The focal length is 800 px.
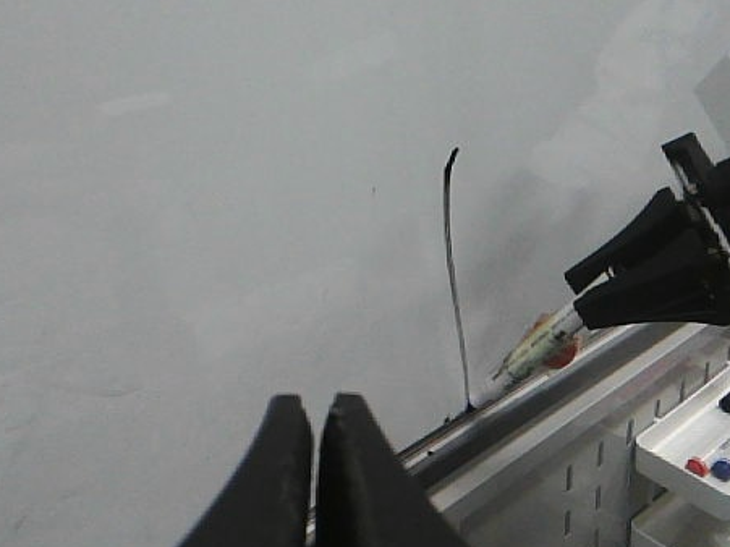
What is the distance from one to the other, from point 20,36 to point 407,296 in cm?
24.0

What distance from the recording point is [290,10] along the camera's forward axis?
0.337 m

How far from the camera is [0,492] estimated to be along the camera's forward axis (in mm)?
309

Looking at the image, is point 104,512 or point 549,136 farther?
point 549,136

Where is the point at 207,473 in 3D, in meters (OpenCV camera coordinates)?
(-0.073, 0.093, 0.375)

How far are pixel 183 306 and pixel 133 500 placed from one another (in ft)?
0.289

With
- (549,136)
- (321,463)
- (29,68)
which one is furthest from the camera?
(549,136)

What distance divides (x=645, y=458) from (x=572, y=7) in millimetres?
379

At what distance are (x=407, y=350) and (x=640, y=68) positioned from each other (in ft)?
0.816

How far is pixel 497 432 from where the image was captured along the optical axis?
532mm

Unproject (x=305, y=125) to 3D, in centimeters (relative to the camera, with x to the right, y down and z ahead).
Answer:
(-2.7, -6.7, 35.9)

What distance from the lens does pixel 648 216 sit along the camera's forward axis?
0.426 meters

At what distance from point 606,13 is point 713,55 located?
14.3cm

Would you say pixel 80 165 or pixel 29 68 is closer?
pixel 29 68

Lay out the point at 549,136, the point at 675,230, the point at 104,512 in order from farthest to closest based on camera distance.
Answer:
1. the point at 549,136
2. the point at 675,230
3. the point at 104,512

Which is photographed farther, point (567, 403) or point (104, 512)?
point (567, 403)

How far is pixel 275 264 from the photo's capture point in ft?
1.209

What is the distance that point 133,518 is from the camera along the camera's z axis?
1.160 ft

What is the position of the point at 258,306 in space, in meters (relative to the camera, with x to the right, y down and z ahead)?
(-0.049, 0.015, 0.368)

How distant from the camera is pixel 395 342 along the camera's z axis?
17.31 inches

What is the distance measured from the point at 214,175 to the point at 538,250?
0.244 meters

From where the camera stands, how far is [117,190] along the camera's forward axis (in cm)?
30.7

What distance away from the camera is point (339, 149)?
1.234 ft
